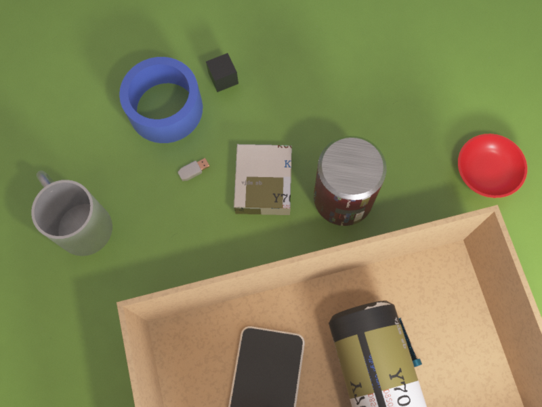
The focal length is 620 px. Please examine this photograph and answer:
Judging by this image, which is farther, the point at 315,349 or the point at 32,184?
the point at 32,184

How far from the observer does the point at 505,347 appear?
2.306ft

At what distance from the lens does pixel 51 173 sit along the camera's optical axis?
791 millimetres

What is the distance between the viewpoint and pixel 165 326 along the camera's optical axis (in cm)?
72.6

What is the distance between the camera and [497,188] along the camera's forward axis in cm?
76.8

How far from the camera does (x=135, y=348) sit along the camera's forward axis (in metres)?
0.63

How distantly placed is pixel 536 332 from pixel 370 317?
0.16 meters

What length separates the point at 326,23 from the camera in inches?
33.51

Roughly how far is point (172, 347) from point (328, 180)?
26.5cm

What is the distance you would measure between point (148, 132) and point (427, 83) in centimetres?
36.9

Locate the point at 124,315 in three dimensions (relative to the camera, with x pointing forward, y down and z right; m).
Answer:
(0.614, 0.111, -0.145)

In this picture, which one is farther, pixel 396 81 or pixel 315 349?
pixel 396 81

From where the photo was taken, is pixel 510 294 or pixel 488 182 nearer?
pixel 510 294

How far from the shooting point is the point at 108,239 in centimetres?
75.9

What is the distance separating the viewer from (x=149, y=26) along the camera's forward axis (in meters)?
0.85

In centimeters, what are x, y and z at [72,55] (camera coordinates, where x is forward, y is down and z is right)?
(84.3, -20.0, -27.0)

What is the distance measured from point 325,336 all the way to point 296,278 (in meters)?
0.08
